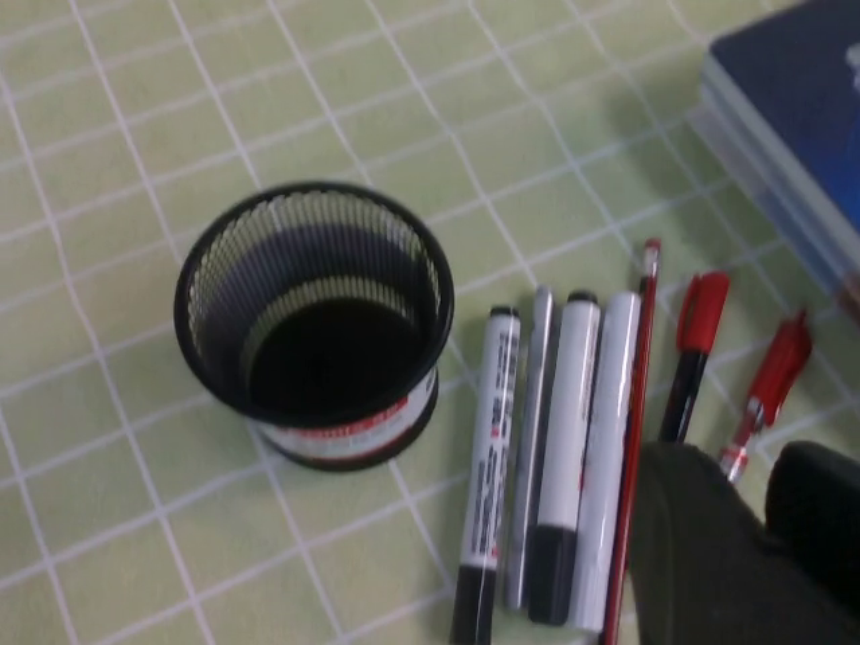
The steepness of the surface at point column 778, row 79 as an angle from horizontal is 8 degrees.
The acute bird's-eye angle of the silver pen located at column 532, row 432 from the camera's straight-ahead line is 10 degrees.
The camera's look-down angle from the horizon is 67 degrees.
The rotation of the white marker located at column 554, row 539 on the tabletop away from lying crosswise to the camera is 80 degrees.
